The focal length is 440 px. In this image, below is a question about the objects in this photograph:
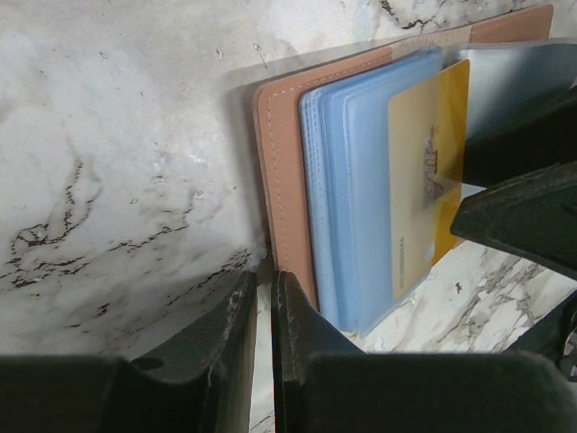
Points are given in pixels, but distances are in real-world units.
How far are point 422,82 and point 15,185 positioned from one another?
12.8 cm

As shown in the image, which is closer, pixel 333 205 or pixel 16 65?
pixel 16 65

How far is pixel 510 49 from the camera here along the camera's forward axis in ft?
0.591

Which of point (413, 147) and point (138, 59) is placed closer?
point (138, 59)

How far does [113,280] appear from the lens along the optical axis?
12.3cm

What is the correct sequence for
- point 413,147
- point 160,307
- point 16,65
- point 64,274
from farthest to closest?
point 413,147 > point 160,307 > point 64,274 > point 16,65

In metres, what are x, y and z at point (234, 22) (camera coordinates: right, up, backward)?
(-0.015, 0.052, -0.119)

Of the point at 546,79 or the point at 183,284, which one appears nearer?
the point at 183,284

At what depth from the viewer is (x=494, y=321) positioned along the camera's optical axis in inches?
11.38

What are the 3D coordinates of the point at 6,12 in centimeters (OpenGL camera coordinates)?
(-5.8, 4.2, -9.0)

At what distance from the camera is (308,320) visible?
3.82 inches

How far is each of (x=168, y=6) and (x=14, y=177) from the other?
2.16 inches

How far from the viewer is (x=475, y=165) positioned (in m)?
0.186

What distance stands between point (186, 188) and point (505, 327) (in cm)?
26.9

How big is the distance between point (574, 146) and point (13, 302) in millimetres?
199

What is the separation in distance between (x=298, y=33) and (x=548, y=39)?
0.463ft

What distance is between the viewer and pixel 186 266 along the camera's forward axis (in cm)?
13.5

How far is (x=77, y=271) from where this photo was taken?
116 mm

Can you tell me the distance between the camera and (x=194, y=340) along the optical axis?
3.36 inches

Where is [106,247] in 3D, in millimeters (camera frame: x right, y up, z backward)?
(-50, -9, -118)

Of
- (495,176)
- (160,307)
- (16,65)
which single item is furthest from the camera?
(495,176)

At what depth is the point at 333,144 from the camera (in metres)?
0.135

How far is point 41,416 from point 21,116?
0.087 meters
